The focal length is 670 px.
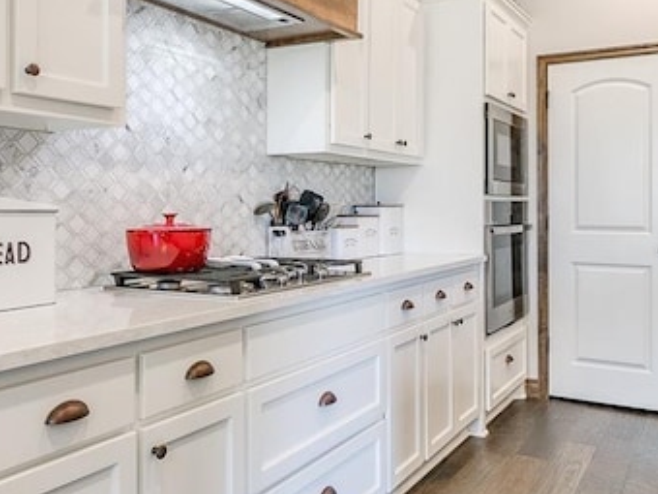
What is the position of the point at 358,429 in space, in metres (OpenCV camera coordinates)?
(0.10, 0.59, 2.26)

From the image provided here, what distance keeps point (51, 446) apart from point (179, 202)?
121cm

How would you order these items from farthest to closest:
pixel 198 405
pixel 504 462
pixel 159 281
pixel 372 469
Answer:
pixel 504 462 > pixel 372 469 > pixel 159 281 > pixel 198 405

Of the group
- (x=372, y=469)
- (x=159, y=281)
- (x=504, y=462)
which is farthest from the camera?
(x=504, y=462)

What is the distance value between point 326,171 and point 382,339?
3.67 feet

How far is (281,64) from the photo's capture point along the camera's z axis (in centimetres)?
275

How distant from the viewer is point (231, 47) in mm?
2580

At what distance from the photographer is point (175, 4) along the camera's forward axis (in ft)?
7.19

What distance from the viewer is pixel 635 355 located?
3723mm

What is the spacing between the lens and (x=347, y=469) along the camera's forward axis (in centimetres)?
222

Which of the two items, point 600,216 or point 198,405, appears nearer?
point 198,405

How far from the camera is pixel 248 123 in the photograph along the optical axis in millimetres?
2696

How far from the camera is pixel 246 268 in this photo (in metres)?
2.04

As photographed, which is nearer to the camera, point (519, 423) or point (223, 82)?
point (223, 82)

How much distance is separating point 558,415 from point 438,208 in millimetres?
1319

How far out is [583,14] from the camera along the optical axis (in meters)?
3.79

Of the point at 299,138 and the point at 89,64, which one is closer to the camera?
the point at 89,64

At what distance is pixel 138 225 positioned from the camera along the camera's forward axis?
2.22m

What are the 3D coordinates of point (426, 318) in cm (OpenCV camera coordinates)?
(39, 28, 270)

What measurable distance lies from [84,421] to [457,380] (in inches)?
78.7

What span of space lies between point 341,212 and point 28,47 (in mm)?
1997

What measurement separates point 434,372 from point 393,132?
1.13m

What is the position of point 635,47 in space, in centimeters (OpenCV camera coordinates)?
(172, -112, 363)
